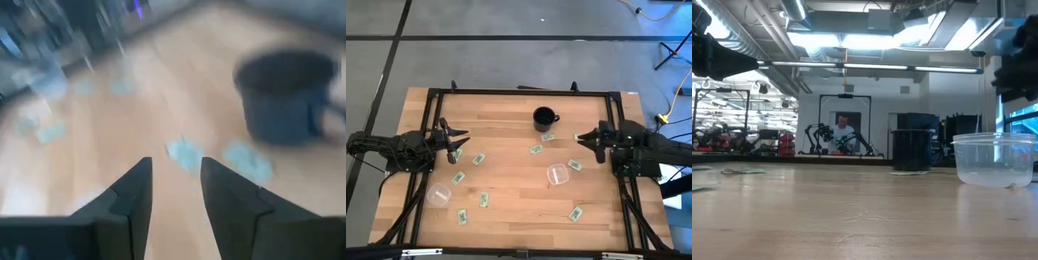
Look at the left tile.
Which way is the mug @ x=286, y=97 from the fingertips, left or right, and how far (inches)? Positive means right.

4.7

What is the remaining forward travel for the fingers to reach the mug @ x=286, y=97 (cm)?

13.6

